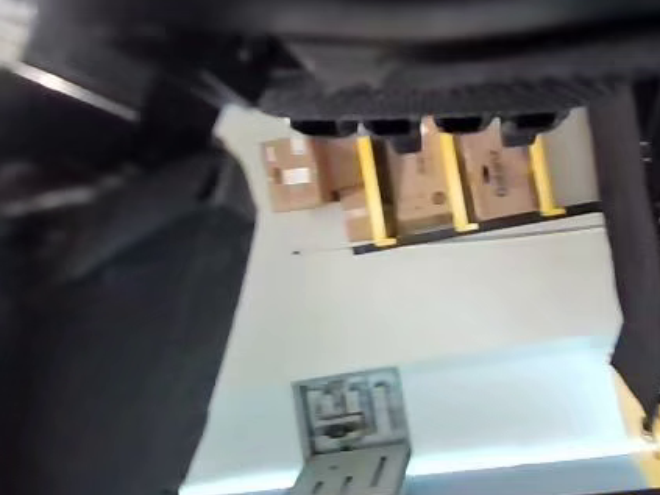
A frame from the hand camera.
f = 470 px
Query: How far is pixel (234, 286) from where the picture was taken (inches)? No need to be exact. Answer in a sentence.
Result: Pixel (234, 286) appears at a camera distance of 3 in.
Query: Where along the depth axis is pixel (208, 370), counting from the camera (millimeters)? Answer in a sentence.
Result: Along the camera's viewing axis, pixel (208, 370) is 73 mm out.
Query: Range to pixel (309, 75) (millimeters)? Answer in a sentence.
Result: The camera sees pixel (309, 75) at a depth of 61 mm.
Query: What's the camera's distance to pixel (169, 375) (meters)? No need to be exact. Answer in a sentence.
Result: The distance from the camera to pixel (169, 375) is 0.06 m.
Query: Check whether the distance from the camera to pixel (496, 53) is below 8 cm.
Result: Yes
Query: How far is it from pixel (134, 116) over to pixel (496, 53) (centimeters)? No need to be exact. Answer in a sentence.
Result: The Euclidean distance from pixel (134, 116) to pixel (496, 53) measures 4 cm.
